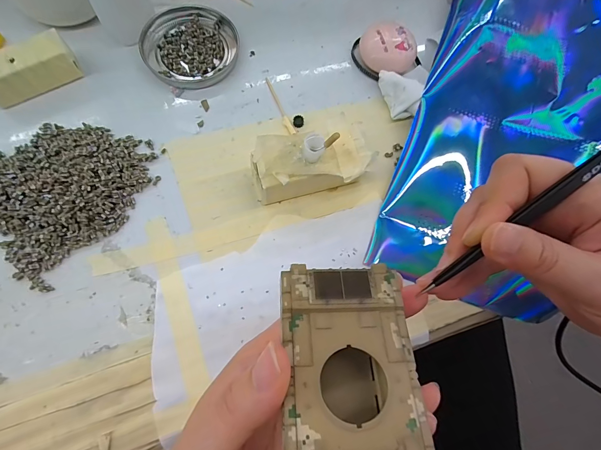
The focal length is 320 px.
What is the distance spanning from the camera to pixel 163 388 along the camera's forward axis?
0.645 ft

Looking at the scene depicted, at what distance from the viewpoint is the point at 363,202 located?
247 mm

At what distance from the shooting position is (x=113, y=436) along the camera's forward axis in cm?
18.4

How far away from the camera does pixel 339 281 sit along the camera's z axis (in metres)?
0.133

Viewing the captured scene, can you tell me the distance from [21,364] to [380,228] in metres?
0.251

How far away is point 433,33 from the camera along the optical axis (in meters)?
0.303

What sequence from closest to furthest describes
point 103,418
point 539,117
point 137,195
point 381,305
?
point 381,305 → point 103,418 → point 137,195 → point 539,117

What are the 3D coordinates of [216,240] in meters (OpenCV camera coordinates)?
(-0.060, 0.011, 0.230)

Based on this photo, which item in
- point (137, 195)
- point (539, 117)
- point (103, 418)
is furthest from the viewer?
point (539, 117)

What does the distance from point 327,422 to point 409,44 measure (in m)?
0.284

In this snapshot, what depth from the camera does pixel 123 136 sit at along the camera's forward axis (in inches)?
9.62

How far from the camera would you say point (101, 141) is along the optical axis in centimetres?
23.9

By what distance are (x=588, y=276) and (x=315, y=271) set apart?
0.114m

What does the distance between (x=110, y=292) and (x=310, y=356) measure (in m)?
0.161

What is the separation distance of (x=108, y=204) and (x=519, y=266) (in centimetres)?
24.7

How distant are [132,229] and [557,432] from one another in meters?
1.236

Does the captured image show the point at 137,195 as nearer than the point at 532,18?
Yes

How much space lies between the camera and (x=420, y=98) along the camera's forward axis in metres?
0.257

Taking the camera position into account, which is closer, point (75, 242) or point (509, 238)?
point (509, 238)

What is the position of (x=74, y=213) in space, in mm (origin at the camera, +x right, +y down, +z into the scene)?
(-152, -8, 215)

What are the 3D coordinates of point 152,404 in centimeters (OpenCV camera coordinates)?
(-8.9, 10.8, 19.2)

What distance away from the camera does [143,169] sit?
23.7cm
